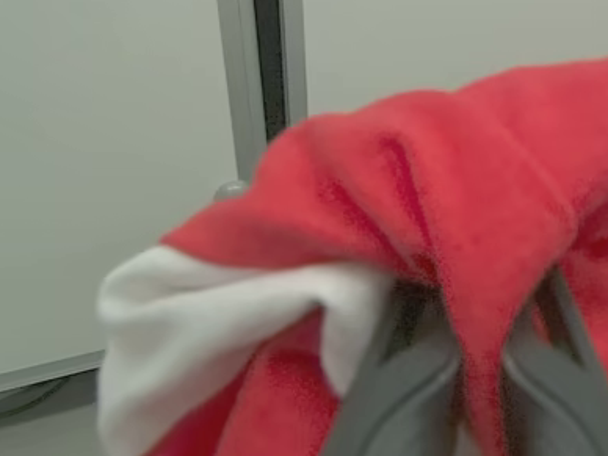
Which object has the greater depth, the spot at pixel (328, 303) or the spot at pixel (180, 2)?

the spot at pixel (180, 2)

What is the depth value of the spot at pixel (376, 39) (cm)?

approx. 75 cm

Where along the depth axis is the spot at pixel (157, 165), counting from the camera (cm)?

approx. 76 cm

